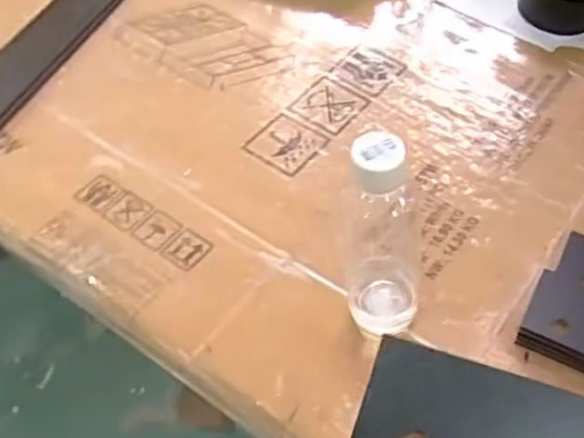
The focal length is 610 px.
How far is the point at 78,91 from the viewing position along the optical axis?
0.677 m

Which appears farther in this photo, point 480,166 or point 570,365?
point 480,166

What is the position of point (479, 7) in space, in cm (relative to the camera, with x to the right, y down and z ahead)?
(22.4, -25.2, 71.0)

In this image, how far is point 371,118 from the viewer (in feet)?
2.037

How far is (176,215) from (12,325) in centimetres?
100.0

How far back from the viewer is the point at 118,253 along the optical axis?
0.556m

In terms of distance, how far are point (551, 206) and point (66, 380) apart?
1.119m

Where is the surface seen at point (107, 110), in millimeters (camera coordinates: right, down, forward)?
(-175, -105, 655)

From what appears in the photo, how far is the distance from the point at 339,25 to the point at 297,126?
0.166 m

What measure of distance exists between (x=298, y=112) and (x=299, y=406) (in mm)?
301

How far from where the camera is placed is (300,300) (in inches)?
20.02

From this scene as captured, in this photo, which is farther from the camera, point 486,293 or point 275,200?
point 275,200

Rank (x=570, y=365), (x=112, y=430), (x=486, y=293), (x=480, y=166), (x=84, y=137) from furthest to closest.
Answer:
(x=112, y=430) → (x=84, y=137) → (x=480, y=166) → (x=486, y=293) → (x=570, y=365)

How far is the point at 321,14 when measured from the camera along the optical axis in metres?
0.730

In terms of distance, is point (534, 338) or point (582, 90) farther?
point (582, 90)

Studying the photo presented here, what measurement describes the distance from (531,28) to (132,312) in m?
0.523

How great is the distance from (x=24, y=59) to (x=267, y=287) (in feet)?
1.248

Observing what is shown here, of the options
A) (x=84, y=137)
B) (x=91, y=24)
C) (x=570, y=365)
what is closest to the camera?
(x=570, y=365)

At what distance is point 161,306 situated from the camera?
1.724 feet

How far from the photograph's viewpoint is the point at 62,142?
0.636m

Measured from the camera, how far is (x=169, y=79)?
2.220 feet

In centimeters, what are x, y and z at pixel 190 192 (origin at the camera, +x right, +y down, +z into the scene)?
(-8.9, -2.4, 59.2)

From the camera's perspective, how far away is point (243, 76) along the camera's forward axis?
2.194 feet
